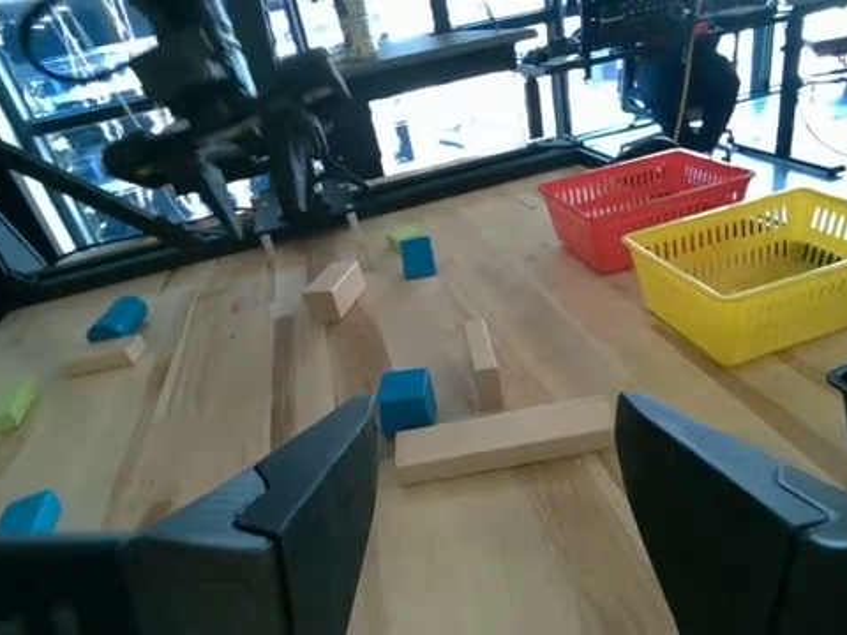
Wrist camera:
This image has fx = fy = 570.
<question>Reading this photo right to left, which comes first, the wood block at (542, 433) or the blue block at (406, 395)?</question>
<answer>the wood block</answer>
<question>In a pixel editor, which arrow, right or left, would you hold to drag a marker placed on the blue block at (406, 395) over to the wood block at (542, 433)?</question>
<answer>right</answer>
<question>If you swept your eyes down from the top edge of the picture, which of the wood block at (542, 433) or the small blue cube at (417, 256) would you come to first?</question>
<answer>the small blue cube</answer>
